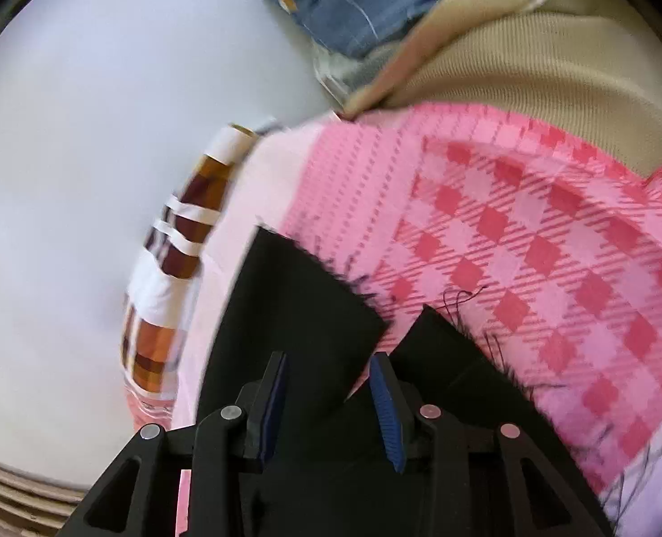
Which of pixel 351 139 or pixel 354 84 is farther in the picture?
pixel 354 84

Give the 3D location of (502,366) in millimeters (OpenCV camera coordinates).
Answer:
(57, 31, 74)

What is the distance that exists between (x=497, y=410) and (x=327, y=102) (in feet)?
2.042

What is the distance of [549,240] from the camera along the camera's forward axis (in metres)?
0.069

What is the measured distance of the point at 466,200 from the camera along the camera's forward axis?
9.8cm

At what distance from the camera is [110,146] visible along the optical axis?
1.204 ft

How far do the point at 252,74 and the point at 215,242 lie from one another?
35.5 centimetres

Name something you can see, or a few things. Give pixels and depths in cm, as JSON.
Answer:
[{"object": "pink checked sheet", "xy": [553, 253], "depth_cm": 6.7}]

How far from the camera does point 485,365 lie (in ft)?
0.258

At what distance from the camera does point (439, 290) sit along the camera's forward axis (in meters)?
0.101

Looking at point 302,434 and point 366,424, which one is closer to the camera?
point 366,424

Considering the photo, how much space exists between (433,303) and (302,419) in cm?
10.3

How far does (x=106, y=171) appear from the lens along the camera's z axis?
38.2 centimetres

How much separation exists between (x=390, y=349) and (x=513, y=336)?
0.179 ft

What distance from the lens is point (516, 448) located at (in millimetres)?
50

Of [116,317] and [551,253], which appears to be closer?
[551,253]

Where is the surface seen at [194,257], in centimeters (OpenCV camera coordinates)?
(-22.5, -2.1, 41.8)

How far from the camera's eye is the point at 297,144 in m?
0.248
